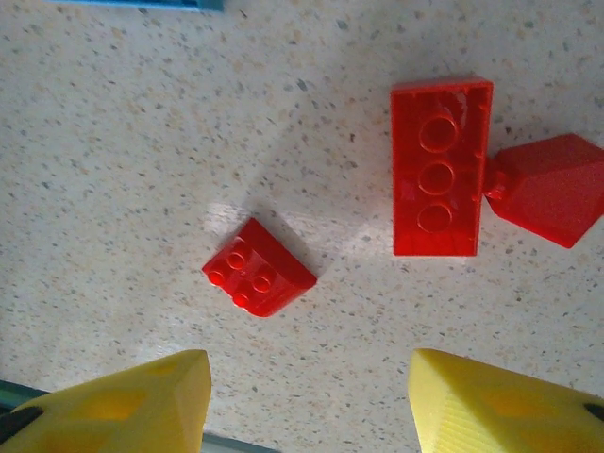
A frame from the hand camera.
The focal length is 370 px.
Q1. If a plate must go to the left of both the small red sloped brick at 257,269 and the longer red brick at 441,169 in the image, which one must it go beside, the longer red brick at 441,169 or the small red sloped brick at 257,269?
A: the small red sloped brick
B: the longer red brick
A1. A

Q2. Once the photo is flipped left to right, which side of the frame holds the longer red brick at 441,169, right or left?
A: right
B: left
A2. B

